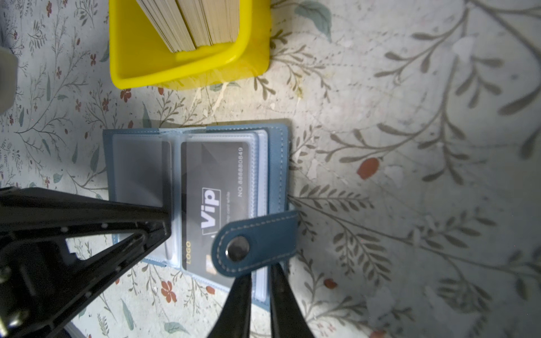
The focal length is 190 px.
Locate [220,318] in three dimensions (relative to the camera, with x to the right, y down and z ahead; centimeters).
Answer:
(-1.4, 4.8, 6.4)

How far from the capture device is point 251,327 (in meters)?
0.12

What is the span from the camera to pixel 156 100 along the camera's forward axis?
0.517 ft

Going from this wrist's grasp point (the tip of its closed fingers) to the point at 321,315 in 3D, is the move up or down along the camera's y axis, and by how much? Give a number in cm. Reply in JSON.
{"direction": "down", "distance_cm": 2.7}

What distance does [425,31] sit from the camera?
8.1 cm

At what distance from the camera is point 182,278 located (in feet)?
0.50

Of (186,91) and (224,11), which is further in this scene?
(186,91)

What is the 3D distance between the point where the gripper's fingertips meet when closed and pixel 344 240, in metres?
0.04

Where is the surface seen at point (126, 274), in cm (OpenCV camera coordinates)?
(-13.4, 10.0, 18.7)

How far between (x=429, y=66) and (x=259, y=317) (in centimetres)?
15.5

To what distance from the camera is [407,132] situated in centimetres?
8.5

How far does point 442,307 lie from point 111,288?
0.895ft

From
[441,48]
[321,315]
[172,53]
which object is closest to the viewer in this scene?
[441,48]

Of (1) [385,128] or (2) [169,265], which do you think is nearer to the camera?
(1) [385,128]

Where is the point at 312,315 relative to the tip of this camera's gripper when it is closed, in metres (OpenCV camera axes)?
(0.028, 0.028, 0.012)

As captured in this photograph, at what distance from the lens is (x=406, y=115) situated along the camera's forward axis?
8.5cm

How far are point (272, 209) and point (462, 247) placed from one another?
0.08 m

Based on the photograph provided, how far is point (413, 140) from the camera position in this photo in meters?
0.08

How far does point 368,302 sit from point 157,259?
0.15m

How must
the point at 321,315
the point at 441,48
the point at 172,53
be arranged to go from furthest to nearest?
1. the point at 172,53
2. the point at 321,315
3. the point at 441,48

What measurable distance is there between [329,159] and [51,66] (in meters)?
0.36

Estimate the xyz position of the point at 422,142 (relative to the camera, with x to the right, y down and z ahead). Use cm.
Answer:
(7.0, -1.0, 8.3)

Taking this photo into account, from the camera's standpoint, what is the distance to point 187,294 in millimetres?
150

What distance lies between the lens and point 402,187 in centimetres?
8.7

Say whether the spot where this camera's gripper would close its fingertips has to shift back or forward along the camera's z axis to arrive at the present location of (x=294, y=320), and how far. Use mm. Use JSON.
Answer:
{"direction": "back", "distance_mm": 33}

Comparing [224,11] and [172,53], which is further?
[172,53]

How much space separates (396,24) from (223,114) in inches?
3.96
